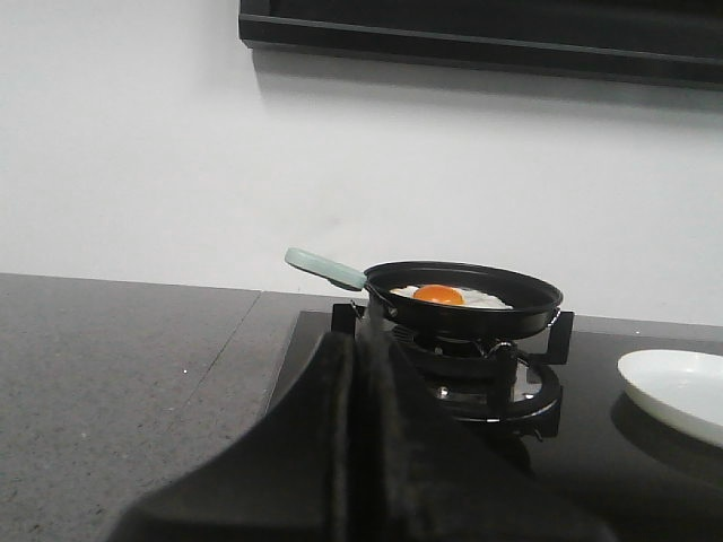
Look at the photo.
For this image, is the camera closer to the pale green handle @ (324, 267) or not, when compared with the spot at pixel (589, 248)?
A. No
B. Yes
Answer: B
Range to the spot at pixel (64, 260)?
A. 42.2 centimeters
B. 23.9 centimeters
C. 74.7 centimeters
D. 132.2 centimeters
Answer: C
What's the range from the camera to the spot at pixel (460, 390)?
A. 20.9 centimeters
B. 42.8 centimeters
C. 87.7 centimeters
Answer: B
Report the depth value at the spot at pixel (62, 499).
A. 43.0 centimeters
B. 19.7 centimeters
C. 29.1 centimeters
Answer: C
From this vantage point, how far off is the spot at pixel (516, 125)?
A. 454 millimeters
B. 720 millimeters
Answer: B
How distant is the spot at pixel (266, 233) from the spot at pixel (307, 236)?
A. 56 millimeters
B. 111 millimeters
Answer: A
